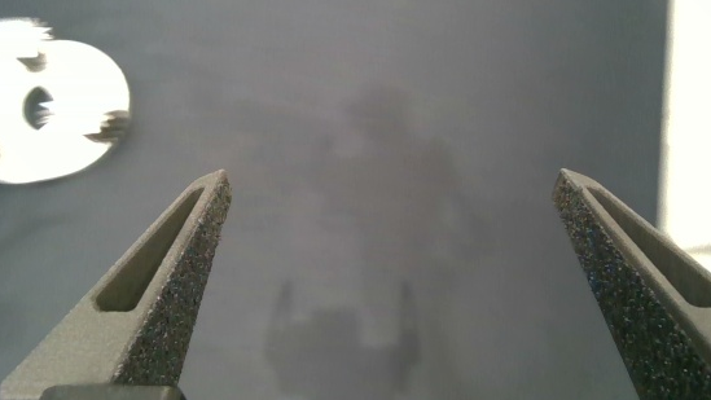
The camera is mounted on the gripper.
### Please report the distance between the lens and the disc seen at column 34, row 105.
391mm

### Quick one: the spot at column 633, row 233 nearer the lens than the spot at column 483, row 100?
Yes

### Based on this photo, what's the distance between the spot at column 360, row 108 and the spot at column 303, row 71?
68mm

### camera to the spot at column 105, row 203 distance pls
376mm

### From the camera, how far is the spot at column 303, row 71?
421mm

### Give me the depth of the spot at column 360, row 108.
417mm

### Is the spot at column 260, row 121 more than 700mm from where the picture was taken?
No

### What's the camera's distance to the spot at column 690, row 307?
77mm

